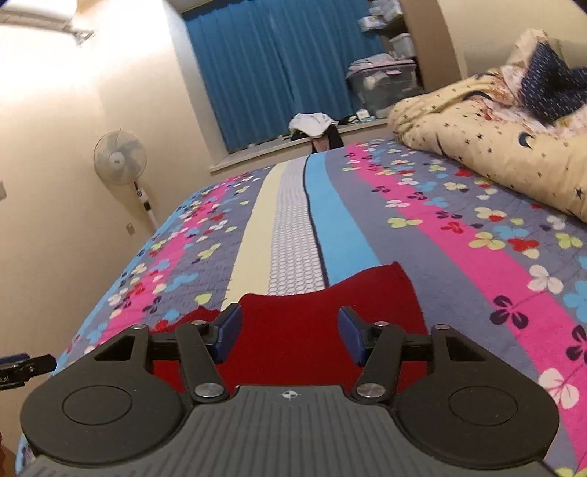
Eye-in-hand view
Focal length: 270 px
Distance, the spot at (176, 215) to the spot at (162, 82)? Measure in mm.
Roughly 1369 millimeters.

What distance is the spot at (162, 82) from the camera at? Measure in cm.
Looks like 175.6 centimeters.

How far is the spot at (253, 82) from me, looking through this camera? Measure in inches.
Depth: 92.6 inches.

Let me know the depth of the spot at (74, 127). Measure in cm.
Looks like 144.8 centimeters.

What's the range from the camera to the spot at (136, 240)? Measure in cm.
Looks like 206.8 centimeters.

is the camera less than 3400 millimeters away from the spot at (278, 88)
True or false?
True.

